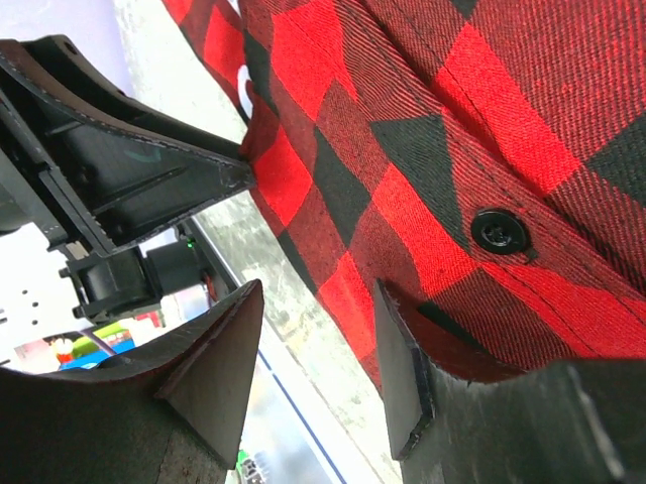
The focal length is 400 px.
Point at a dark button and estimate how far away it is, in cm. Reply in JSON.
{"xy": [499, 231], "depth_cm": 8.8}
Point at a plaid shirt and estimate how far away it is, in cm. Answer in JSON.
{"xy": [407, 116], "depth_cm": 10.4}
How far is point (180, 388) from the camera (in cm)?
6.9
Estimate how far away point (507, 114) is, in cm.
8.3
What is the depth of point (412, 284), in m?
0.128
